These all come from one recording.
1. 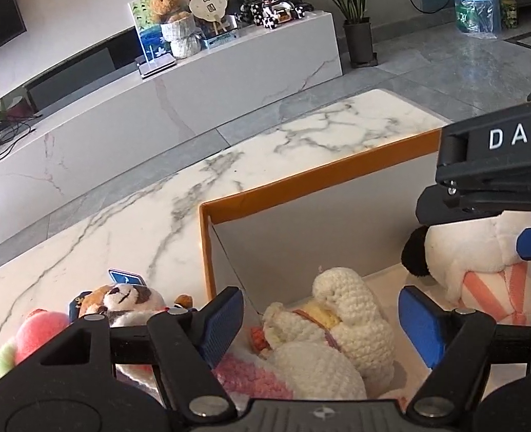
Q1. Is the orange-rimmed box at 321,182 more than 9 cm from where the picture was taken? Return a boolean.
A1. True

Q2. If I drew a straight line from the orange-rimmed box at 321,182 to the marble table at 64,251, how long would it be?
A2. My estimate is 36.1 cm.

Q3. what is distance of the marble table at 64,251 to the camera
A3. About 43.3 cm.

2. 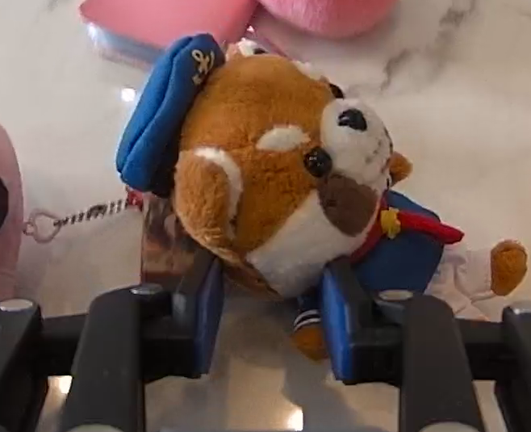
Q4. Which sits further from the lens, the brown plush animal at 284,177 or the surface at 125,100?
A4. The surface at 125,100 is farther.

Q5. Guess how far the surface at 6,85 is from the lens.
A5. The depth is 27.3 cm.

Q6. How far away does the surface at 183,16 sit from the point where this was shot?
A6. It's 26.3 cm away.

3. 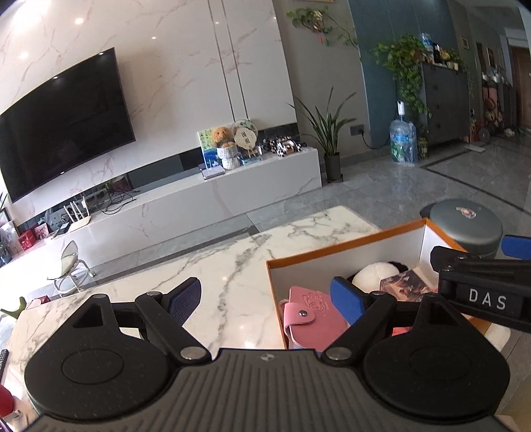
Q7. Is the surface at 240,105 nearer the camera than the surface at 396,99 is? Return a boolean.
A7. True

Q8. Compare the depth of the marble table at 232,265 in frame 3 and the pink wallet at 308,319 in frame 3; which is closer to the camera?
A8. The pink wallet sits closer.

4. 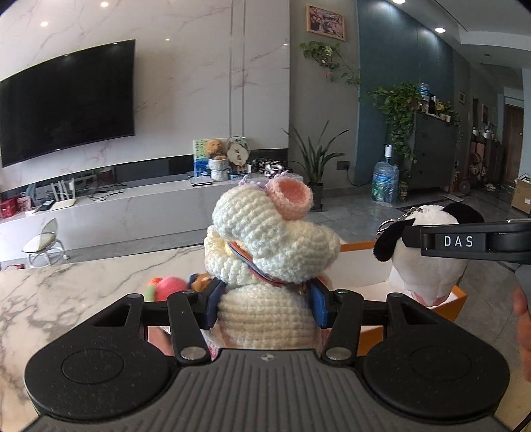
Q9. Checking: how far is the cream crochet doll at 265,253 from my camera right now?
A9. That's 10.7 cm.

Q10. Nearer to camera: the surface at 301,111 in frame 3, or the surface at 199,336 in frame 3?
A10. The surface at 199,336 in frame 3 is nearer.

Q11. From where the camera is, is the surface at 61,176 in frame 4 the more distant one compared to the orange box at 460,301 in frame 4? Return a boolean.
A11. True

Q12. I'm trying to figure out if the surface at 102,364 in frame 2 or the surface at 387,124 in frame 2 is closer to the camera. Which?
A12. The surface at 102,364 in frame 2 is closer.

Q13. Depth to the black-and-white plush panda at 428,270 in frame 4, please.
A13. It's 17.7 cm away.

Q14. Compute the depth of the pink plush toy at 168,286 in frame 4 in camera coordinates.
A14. About 38.2 cm.

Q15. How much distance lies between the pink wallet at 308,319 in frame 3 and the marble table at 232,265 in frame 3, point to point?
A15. Estimated: 32.7 cm.

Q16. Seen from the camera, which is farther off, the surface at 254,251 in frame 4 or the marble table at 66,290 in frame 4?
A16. The marble table at 66,290 in frame 4 is more distant.

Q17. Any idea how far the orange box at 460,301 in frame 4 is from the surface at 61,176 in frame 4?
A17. ~210.5 cm

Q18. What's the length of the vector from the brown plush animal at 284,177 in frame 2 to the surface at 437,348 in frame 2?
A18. The distance is about 4.8 cm.

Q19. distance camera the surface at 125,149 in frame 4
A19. I'd estimate 147.4 cm.

